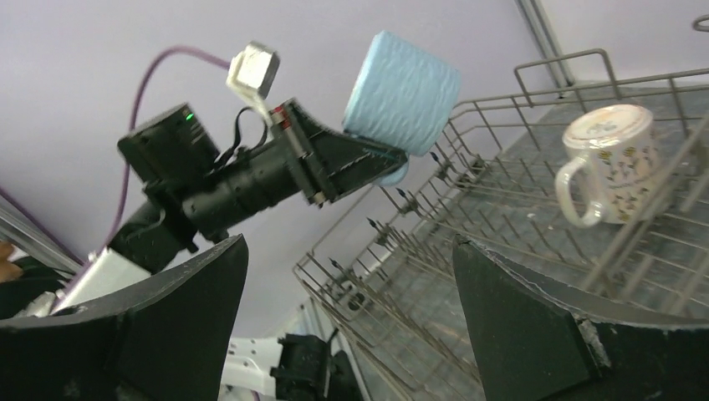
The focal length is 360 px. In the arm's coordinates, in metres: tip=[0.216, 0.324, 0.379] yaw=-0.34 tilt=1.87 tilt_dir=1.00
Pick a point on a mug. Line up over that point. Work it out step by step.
Mug: pixel (614, 164)
Where the gripper would land: below the picture
Error right in the picture: about 0.192 m
Error up in the picture: about 0.241 m
Picture right, in the arm's axes = (cos(yaw), sin(yaw)) = (cos(-0.34), sin(-0.34)) = (0.943, -0.333)
Picture up, in the arm's axes = (-sin(yaw), cos(yaw)) = (0.333, 0.943)
Move = error right * picture right + error up * picture up = 0.192 * (0.943, -0.333) + 0.241 * (0.333, 0.943) = (0.261, 0.163) m
Goal = tip + move = (0.216, 0.324) + (0.261, 0.163) = (0.477, 0.487) m
Distance to move = sqrt(0.261^2 + 0.163^2) = 0.308 m
Lined up to begin with (within 0.02 m)? 0.308 >= 0.02, so no
